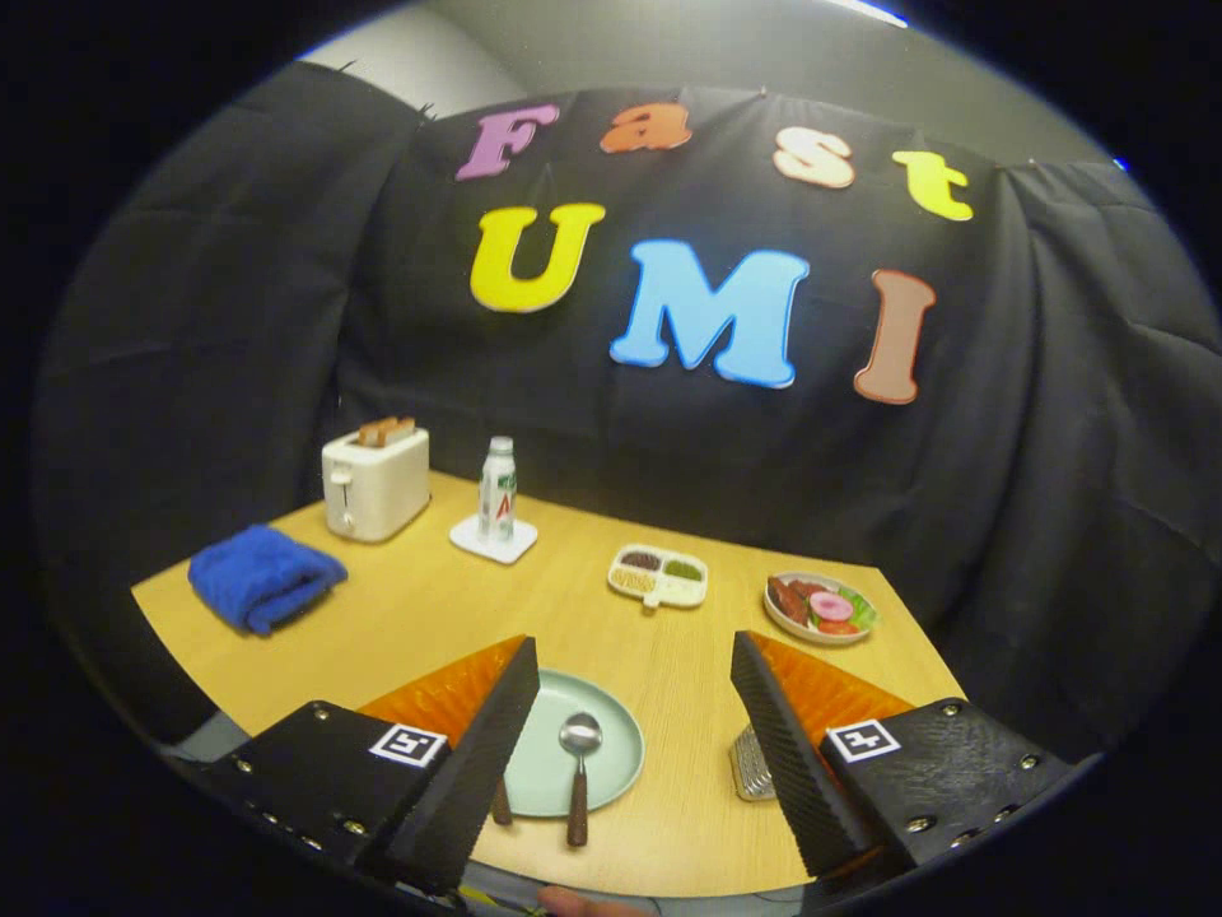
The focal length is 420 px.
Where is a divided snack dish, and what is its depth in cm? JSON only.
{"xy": [660, 575], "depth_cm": 66.1}
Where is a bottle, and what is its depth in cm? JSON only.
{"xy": [498, 489], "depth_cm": 65.9}
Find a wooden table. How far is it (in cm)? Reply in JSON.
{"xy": [415, 611], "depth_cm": 47.1}
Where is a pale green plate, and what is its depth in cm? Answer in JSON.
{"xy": [620, 746], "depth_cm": 30.9}
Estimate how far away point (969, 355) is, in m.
0.633
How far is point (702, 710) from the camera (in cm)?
38.4
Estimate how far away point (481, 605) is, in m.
0.523
